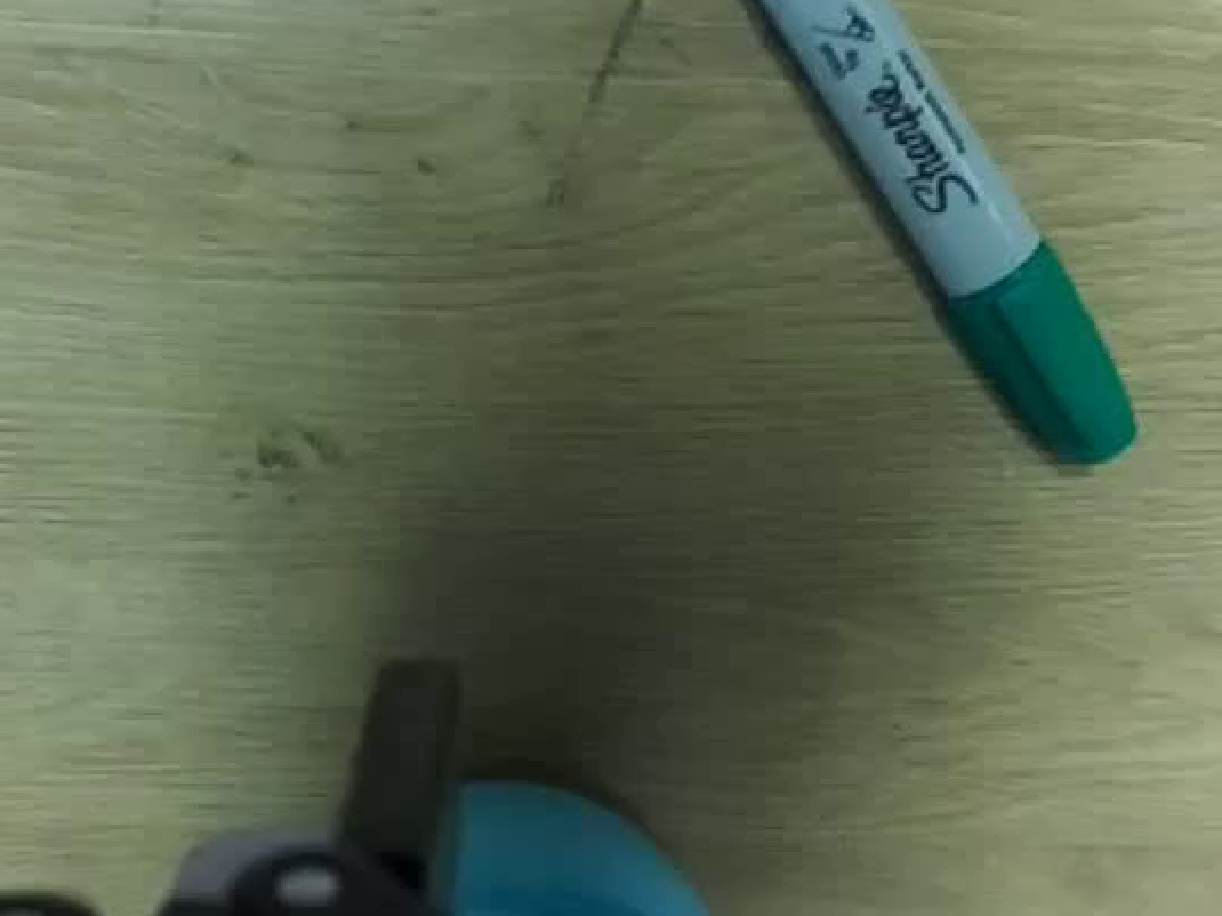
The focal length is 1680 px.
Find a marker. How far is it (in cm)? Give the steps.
Position in the image: (1017, 318)
Edges: (889, 204), (985, 148)
Size in pixels = √((985 − 889)² + (204 − 148)²) = 111 px
Actual size ≈ 2.1 cm
Depth = focal length × actual size / size in pixels = 1680 × 2.1 / 111 = 31.8 cm
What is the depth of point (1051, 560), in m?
0.369
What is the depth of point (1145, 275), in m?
0.343
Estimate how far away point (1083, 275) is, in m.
0.342
